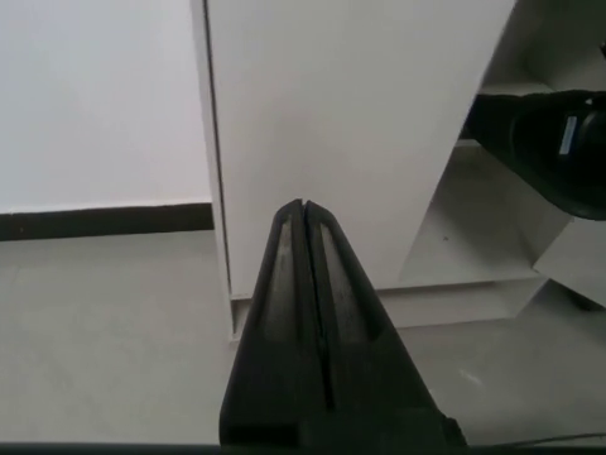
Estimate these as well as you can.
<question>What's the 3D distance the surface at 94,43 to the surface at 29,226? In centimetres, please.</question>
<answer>about 40.9 centimetres</answer>
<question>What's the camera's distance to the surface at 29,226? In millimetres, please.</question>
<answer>about 773 millimetres</answer>
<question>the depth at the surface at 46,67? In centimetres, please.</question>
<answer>about 59.2 centimetres</answer>
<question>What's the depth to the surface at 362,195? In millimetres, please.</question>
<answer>about 494 millimetres</answer>
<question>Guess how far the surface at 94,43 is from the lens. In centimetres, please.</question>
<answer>about 58.1 centimetres</answer>
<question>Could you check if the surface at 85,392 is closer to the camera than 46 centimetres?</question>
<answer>no</answer>
